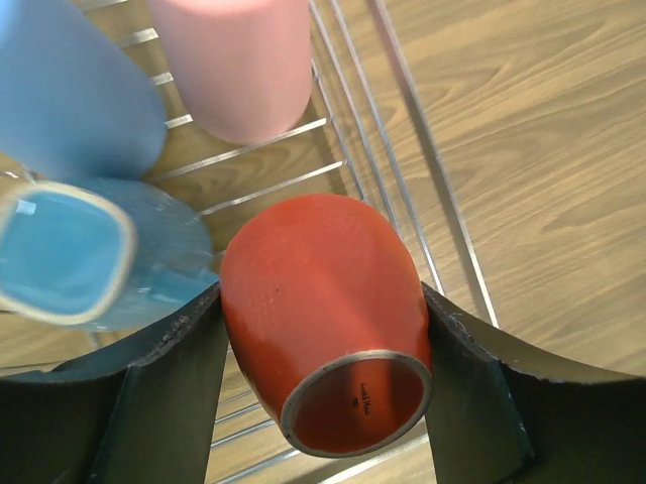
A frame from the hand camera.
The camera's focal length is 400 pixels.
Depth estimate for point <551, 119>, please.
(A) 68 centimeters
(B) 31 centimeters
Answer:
B
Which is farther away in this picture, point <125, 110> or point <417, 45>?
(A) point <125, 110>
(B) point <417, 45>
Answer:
B
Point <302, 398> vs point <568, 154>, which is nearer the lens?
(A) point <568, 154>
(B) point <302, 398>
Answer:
B
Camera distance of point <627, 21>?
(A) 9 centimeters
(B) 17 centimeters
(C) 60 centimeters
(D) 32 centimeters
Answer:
D
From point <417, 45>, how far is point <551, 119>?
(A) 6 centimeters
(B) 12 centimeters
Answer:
B
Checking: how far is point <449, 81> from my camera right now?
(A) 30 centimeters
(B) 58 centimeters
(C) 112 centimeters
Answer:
A
